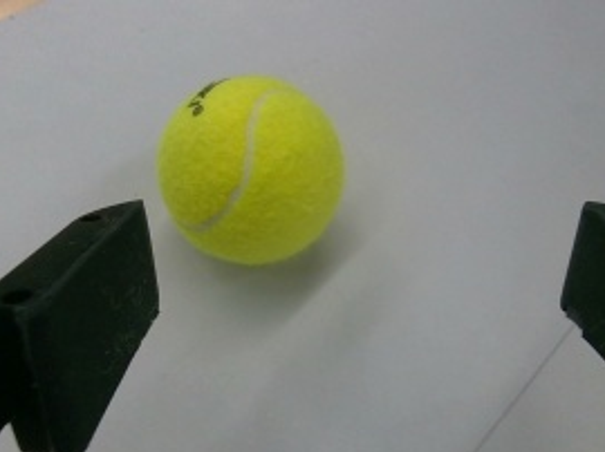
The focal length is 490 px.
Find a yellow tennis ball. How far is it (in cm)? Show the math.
Pixel: (247, 151)
Endpoints: (249, 77), (249, 262)
Span in the image = 262 - 77 = 185 px
Physical span ≈ 6.0 cm
Depth = focal length × physical span / span in the image = 490 × 6.0 / 185 = 15.9 cm
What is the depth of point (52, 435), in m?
0.069
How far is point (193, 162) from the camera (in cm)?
14.7
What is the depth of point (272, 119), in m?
0.148
